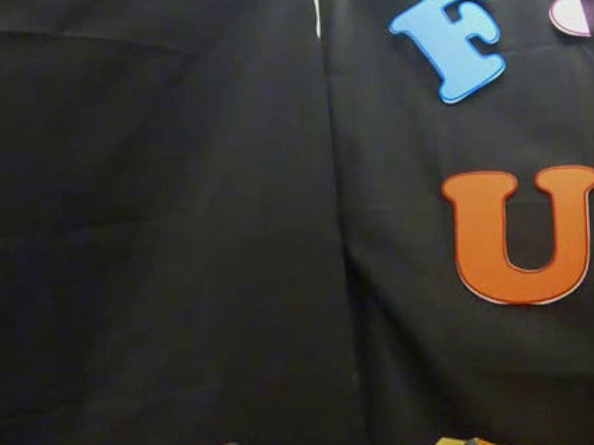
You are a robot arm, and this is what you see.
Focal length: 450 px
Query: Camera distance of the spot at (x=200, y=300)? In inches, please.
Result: 35.5 in
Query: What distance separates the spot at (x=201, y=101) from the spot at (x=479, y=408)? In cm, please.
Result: 105.8 cm
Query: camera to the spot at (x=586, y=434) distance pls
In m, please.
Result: 0.762 m
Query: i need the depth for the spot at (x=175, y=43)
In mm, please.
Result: 881 mm
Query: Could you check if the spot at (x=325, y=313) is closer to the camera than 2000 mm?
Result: yep
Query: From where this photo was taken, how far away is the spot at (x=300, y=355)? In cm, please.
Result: 100.8 cm
